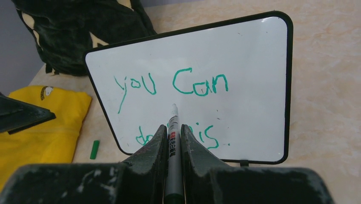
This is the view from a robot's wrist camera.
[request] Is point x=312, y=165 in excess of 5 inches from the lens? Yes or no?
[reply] yes
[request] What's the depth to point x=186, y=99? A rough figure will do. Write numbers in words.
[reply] eleven inches
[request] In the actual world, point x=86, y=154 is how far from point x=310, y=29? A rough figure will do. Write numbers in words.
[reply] twenty-three inches
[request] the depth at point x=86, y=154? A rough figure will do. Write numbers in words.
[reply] seventeen inches
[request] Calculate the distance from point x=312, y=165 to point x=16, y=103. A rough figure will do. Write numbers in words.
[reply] nineteen inches
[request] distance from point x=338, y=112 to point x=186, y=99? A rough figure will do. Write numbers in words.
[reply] eleven inches
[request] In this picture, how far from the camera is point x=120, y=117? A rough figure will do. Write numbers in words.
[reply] thirteen inches
